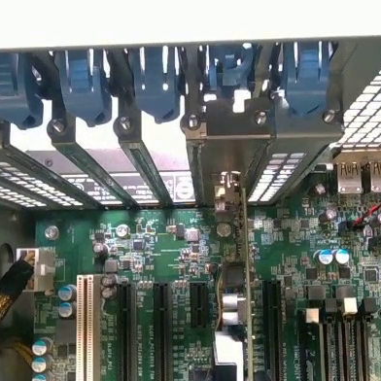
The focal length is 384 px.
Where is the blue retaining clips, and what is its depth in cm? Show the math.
Location: (85, 83)
Endpoints: (63, 91), (105, 83)
Size in the image = √((105 - 63)² + (91 - 83)²) = 43 px
True size ≈ 1.2 cm
Distance from the camera = focal length · true size / size in the image = 384 · 1.2 / 43 = 10.7 cm
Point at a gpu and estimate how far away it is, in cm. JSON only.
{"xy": [232, 292], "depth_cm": 15.6}
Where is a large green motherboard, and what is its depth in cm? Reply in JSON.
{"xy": [376, 292], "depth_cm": 21.6}
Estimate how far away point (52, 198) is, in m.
0.195
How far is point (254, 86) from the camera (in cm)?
11.3
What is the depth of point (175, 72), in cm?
10.5
